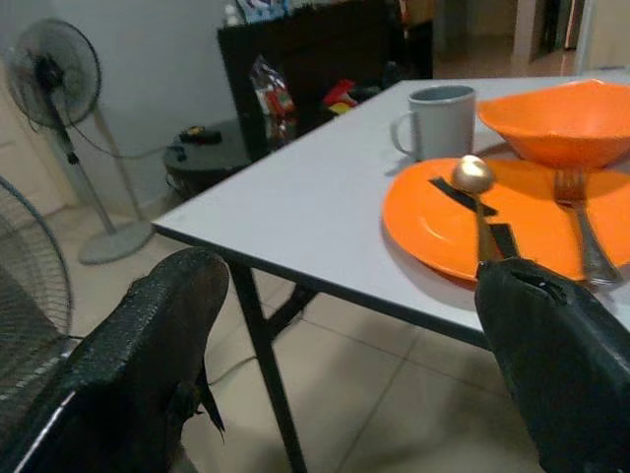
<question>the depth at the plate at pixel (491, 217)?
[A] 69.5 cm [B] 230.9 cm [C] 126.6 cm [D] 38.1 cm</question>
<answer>D</answer>
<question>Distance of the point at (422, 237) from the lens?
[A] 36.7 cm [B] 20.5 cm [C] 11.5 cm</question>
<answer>A</answer>
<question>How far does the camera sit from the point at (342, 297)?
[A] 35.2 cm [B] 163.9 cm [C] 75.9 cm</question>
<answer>A</answer>
